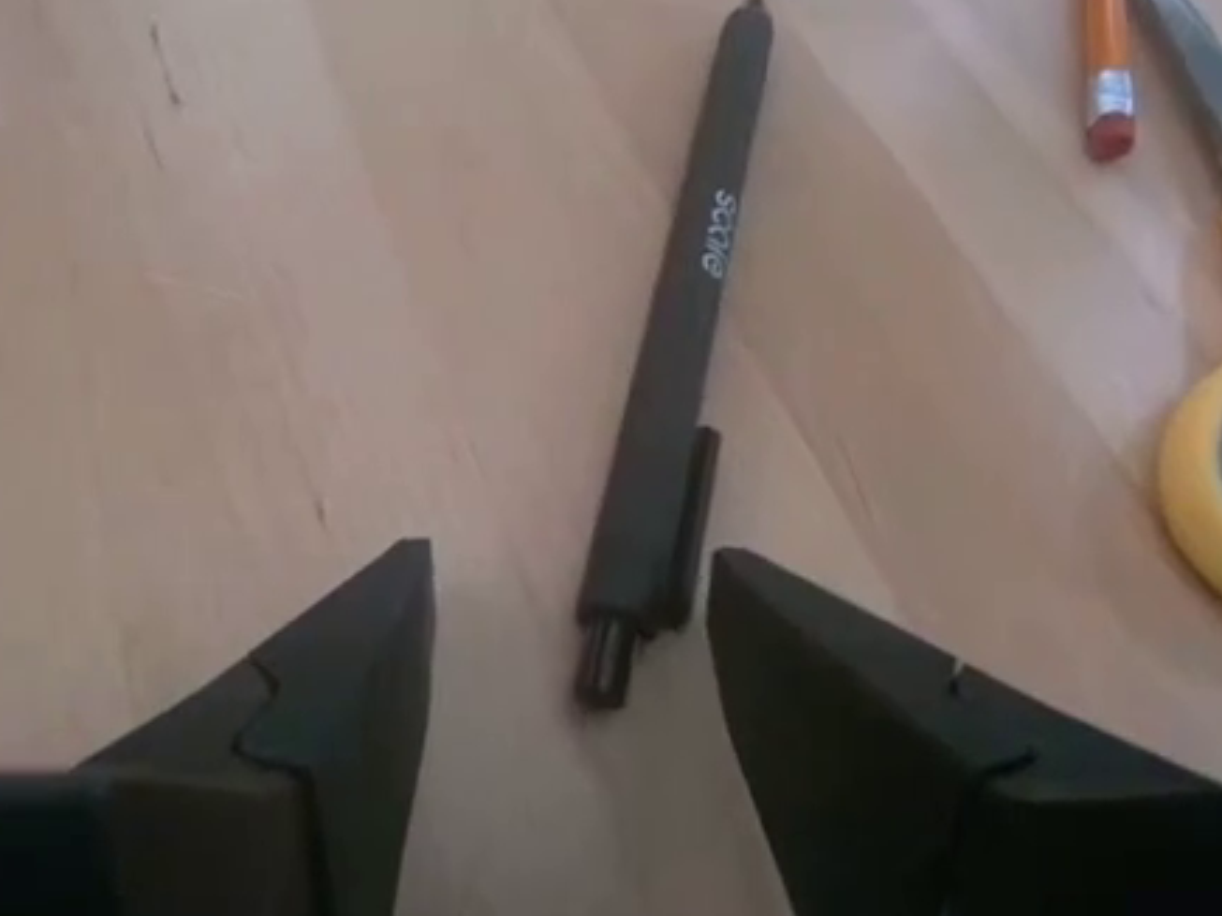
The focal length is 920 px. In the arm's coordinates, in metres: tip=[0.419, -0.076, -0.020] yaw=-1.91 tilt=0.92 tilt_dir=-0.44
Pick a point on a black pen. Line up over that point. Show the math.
Black pen: at (639, 591)
Going straight down, the gripper lands at: (586, 608)
Offset right in the picture ≈ 0.002 m
Offset up in the picture ≈ -0.002 m
Picture right, in the arm's axes = (cos(yaw), sin(yaw)) = (cos(-1.91), sin(-1.91)) = (-0.333, -0.943)
Picture up, in the arm's axes = (-sin(yaw), cos(yaw)) = (0.943, -0.333)
Move = offset right × picture right + offset up × picture up = 0.002 × (-0.333, -0.943) + (-0.002) × (0.943, -0.333) = (-0.003, -0.001) m
Goal = tip + move = (0.419, -0.076) + (-0.003, -0.001) = (0.416, -0.077) m
Distance to move = √((-0.003)² + (-0.001)²) = 0.003 m
Already lined up (within 0.02 m)? 0.003 < 0.02, so yes
